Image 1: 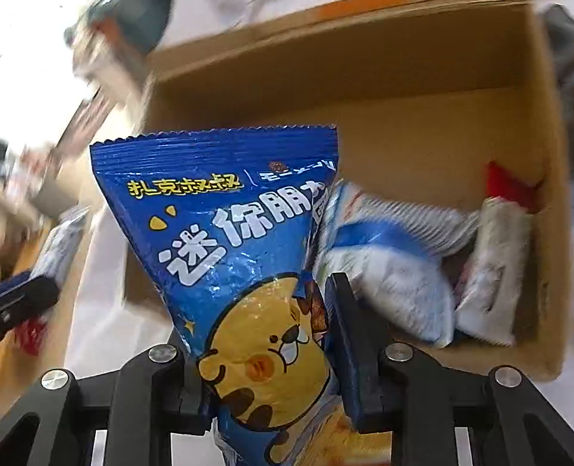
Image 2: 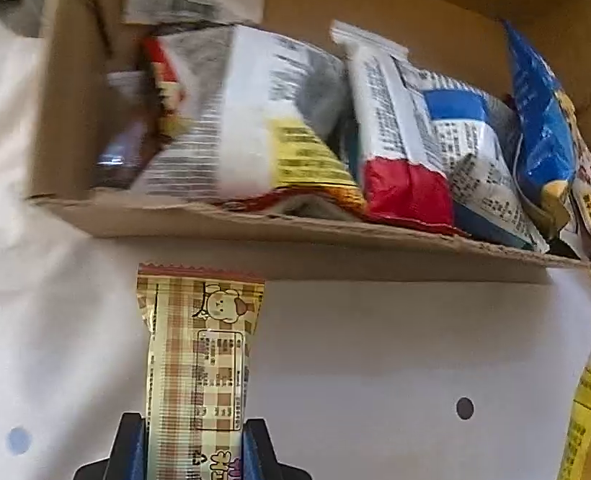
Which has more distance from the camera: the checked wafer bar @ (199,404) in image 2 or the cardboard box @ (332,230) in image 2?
The cardboard box.
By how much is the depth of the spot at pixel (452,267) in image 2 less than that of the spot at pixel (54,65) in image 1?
197.1 cm.
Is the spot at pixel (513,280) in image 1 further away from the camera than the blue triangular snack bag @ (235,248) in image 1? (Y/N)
Y.
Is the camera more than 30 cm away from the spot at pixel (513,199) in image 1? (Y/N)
N.
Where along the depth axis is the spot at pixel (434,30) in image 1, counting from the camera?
Approx. 17.0 cm.
